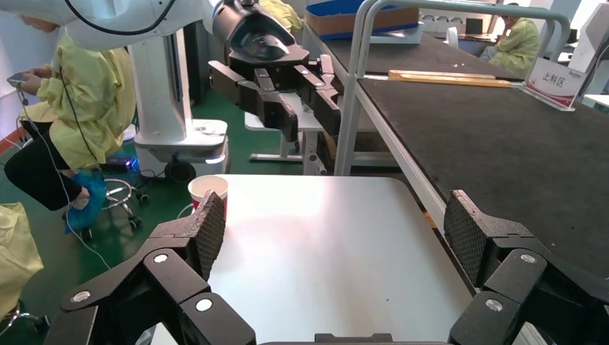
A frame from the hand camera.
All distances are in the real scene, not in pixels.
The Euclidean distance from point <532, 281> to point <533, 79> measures 48 in.
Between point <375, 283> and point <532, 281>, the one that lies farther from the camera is point <375, 283>.
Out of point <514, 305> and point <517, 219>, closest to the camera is point <514, 305>.
